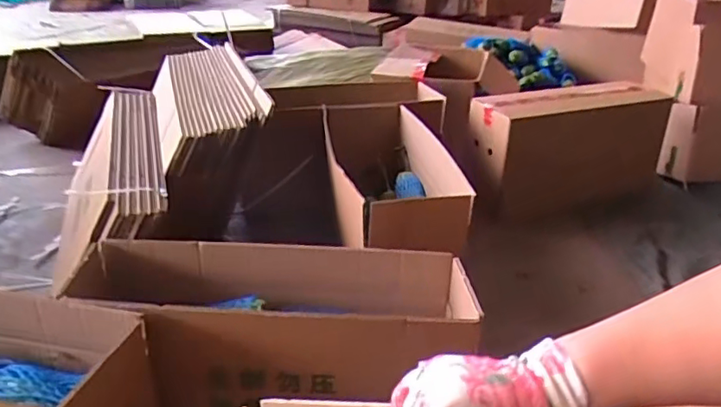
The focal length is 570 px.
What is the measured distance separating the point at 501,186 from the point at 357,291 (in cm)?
56.6

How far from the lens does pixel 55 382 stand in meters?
0.698

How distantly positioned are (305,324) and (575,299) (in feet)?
2.110

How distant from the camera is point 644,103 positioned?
1366mm

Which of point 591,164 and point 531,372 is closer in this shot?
point 531,372

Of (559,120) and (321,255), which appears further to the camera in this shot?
(559,120)

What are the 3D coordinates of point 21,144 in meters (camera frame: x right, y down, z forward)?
(-0.922, -0.161, 1.553)

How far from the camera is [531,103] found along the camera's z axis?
129.7 centimetres

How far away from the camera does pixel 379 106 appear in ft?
4.068

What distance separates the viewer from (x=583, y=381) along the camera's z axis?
0.364 m

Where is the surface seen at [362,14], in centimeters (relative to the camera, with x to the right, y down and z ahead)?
(1.0, -88.1, 266.7)

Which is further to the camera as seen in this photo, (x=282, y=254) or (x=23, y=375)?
(x=282, y=254)

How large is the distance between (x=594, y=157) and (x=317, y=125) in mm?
683

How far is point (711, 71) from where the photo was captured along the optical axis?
55.04 inches

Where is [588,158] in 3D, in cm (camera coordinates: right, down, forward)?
(55.1, -11.0, 138.1)

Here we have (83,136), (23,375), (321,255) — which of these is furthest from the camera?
(83,136)

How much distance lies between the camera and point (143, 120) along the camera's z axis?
1211mm

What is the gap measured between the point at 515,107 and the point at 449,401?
1.022 m

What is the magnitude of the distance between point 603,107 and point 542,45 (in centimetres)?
80.8

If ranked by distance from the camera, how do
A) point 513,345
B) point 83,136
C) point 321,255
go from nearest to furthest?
1. point 321,255
2. point 513,345
3. point 83,136

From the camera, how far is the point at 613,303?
44.32 inches

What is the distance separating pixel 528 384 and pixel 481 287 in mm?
760

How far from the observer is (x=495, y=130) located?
50.22 inches
